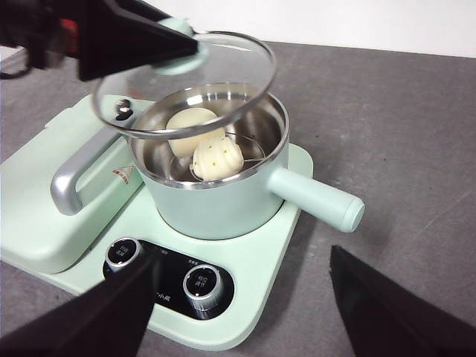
**Question:** Given the gripper's current pointing direction, how far ahead of the fingertips is the pot @ (224,201)?
a. 0.051 m
b. 0.167 m
c. 0.028 m
d. 0.092 m
**Answer:** b.

**Question:** Operator question: is the pot @ (224,201) to the gripper's left in this view?
a. Yes
b. No
**Answer:** a.

